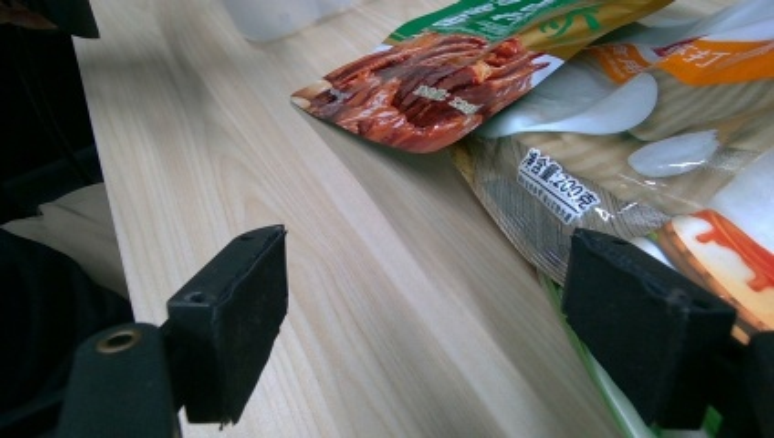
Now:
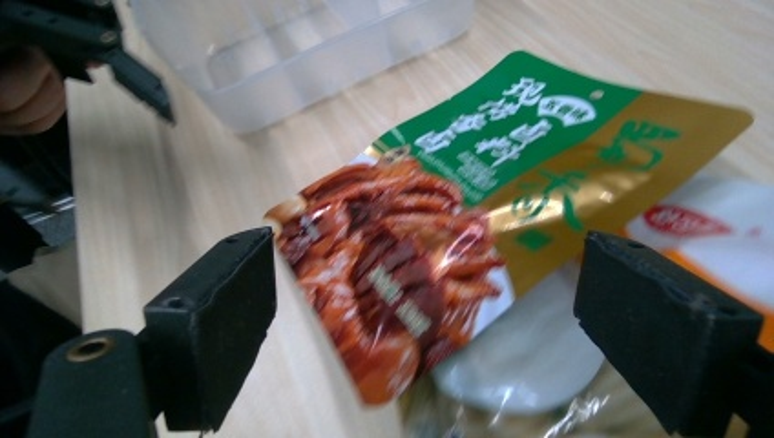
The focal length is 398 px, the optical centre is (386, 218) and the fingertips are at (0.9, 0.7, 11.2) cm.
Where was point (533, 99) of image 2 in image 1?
out of view
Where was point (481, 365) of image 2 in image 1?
[542, 117]
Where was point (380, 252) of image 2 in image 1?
[420, 78]
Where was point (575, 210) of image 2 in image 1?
[599, 21]
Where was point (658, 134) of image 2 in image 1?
out of view
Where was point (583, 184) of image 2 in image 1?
[601, 8]
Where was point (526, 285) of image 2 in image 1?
[572, 54]
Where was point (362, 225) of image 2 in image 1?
[395, 74]
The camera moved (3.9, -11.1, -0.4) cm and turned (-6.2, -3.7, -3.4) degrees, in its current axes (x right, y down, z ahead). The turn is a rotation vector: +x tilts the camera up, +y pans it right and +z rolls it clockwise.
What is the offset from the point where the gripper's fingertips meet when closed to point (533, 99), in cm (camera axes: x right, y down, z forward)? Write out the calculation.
Same point in image 1: out of view, so can't triangulate
Depth ≈ 26.7 cm
Right of the camera = (x − centre x) × depth / focal length = (533 − 386) × 26.7 / 398 = 9.9 cm
Down from the camera = (y − centre y) × depth / focal length = (99 − 218) × 26.7 / 398 = -8.0 cm
From the fingertips = (right, down, depth) − fingertips = (9.9, -8.0, 26.7) − (0.9, 0.7, 11.2) = (9.0, -8.7, 15.5) cm
Between the fingers? no
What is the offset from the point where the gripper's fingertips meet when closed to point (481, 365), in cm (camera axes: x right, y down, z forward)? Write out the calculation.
Same point in image 1: (542, 117)
Lens distortion: small
Corrected for the turn = (542, 117) rotated by (6.2, 3.7, 3.4) degrees = (586, 77)
Shift in y = 77 − 365 = -288 px
Pixels from centre = 77 − 218 = -141 px
Depth = (focal length × move down − pixels from centre × move ahead) / shift = (398 × (-11.1) − (-141) × (-0.4)) / (-288) = (-4417.8 − 56.4) / (-288) = -4474.2 / (-288) = 15.5 cm
Right of the camera = (x − centre x) × depth / focal length = (481 − 386) × 15.5 / 398 = 3.7 cm
Down from the camera = (y − centre y) × depth / focal length = (365 − 218) × 15.5 / 398 = 5.7 cm
From the fingertips = (right, down, depth) − fingertips = (3.7, 5.7, 15.5) − (0.9, 0.7, 11.2) = (2.8, 5.0, 4.3) cm
Between the fingers? no
